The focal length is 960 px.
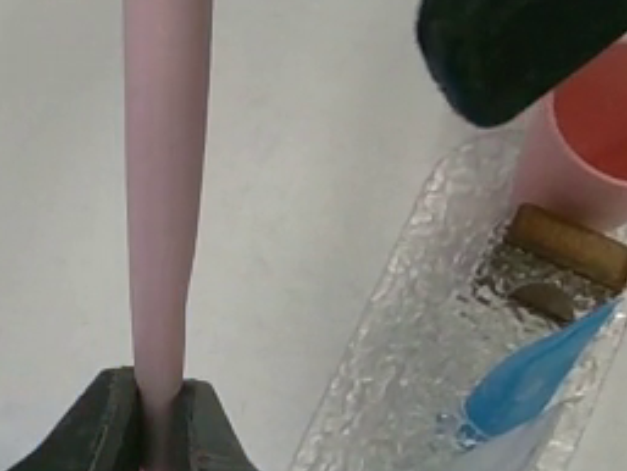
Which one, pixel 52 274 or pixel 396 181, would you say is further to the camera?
pixel 396 181

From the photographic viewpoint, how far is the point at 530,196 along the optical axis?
512 millimetres

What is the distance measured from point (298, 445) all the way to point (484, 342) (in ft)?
0.375

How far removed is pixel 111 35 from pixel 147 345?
0.490m

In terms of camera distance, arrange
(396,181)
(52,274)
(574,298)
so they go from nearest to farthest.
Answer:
(574,298) → (52,274) → (396,181)

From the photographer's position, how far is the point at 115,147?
0.558m

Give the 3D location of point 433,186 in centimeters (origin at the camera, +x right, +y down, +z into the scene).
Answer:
(6.6, -2.7, 56.6)

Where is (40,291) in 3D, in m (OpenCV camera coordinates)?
(-0.152, 0.031, 0.519)

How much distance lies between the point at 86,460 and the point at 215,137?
473mm

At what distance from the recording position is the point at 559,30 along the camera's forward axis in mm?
83

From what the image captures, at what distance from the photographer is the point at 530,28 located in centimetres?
8.2

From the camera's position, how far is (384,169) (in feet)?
1.864

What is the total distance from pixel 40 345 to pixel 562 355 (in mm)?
276

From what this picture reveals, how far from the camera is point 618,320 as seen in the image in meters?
0.542

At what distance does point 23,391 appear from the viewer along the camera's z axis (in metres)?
0.496

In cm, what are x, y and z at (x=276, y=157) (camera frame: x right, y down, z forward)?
(-2.3, -4.5, 56.5)

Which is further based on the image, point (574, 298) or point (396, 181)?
point (396, 181)

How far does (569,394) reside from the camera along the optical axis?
0.522m

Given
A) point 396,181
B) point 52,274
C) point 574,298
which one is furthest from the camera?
point 396,181

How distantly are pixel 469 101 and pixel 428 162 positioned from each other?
0.490 m

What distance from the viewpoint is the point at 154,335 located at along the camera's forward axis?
0.127 meters

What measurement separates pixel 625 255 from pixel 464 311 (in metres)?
0.098
